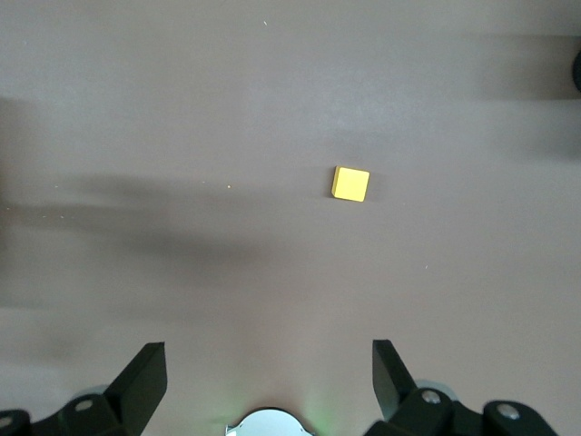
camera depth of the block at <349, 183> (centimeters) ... 57.9
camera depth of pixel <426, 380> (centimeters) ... 70.5
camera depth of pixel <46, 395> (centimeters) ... 72.3
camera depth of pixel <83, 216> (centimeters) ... 64.0
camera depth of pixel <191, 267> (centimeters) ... 65.8
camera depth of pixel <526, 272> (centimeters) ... 65.3
